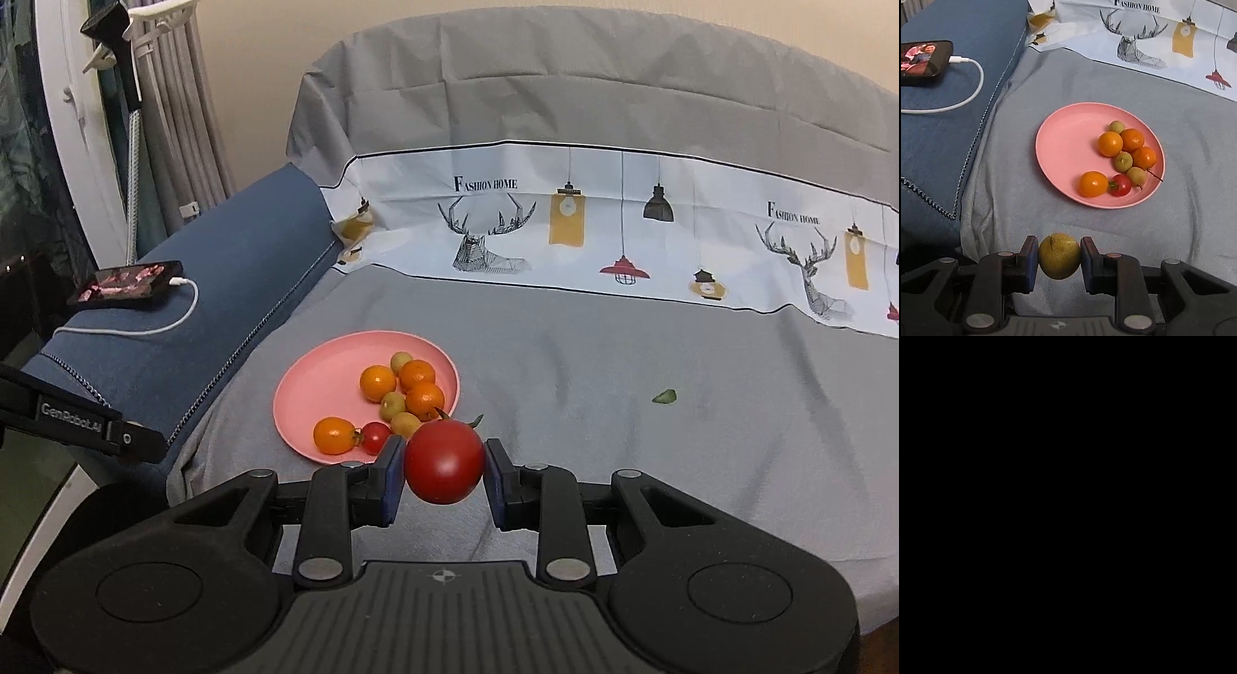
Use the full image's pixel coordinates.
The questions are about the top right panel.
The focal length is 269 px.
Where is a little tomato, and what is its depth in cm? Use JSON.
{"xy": [1120, 184], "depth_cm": 36.6}
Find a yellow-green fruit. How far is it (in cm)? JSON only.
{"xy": [1059, 255], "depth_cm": 12.1}
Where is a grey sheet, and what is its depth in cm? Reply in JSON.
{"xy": [1194, 138], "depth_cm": 46.5}
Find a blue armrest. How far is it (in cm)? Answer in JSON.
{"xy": [923, 138], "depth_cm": 25.3}
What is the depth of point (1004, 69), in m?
0.46
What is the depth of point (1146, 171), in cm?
39.9
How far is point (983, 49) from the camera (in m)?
0.37
